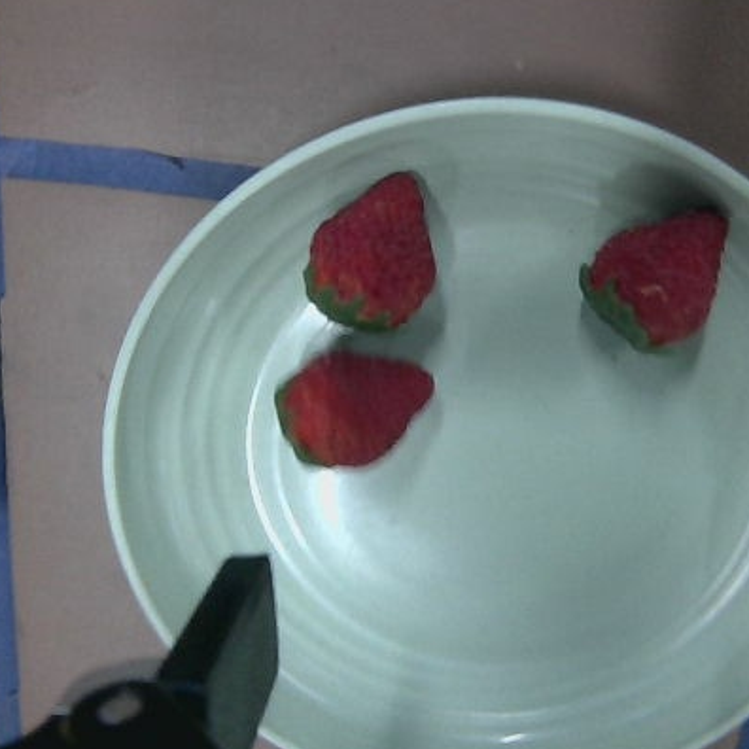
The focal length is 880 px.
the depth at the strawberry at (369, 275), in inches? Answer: 7.8 in
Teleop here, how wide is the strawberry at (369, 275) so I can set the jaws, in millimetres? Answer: 31 mm
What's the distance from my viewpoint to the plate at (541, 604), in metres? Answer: 0.249 m
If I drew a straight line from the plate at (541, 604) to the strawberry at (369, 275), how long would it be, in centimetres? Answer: 11.0 cm
